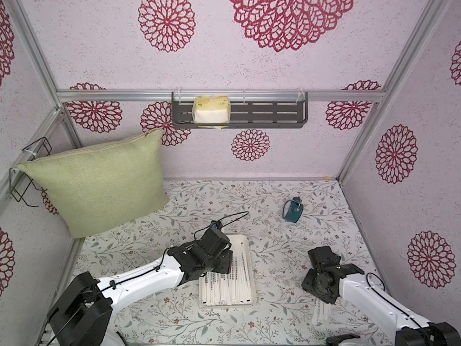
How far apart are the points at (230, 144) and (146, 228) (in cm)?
50.9
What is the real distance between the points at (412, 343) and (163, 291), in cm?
68.5
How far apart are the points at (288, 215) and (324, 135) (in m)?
0.39
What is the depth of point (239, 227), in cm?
107.4
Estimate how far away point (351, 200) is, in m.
1.22
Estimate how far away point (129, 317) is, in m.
0.85
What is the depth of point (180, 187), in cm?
121.6
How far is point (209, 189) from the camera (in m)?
1.21
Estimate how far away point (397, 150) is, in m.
0.93
